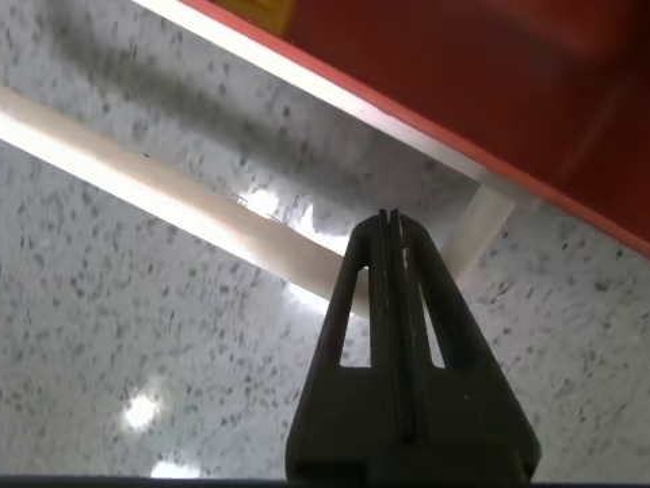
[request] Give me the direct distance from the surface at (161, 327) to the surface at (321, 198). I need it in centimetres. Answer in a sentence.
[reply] Between the surface at (161, 327) and the surface at (321, 198), the distance is 8.8 cm.
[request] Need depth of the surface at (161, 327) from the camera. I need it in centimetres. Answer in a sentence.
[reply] From where the picture was taken, the surface at (161, 327) is about 18.4 cm away.
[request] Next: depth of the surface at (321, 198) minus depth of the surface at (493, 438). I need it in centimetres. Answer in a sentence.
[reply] The additional distance from the camera to the surface at (321, 198), beyond the surface at (493, 438), is 9.0 cm.
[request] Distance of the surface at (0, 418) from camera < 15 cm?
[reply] no
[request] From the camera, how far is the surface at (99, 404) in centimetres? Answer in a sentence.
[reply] Measured from the camera, the surface at (99, 404) is 20.6 cm away.
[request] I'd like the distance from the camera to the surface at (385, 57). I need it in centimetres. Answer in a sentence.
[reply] The picture puts the surface at (385, 57) at a depth of 13.1 cm.
